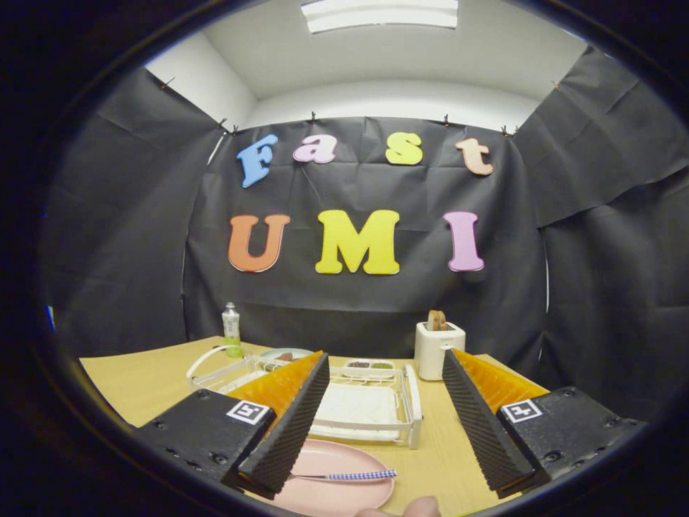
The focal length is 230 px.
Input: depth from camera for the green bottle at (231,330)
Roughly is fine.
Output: 65 centimeters.
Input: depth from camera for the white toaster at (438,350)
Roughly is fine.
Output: 51 centimeters.
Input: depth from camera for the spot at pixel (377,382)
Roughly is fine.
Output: 52 centimeters.
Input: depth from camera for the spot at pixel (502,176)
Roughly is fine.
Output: 91 centimeters.
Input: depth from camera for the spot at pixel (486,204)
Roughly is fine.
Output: 90 centimeters.
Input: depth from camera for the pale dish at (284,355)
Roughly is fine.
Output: 72 centimeters.
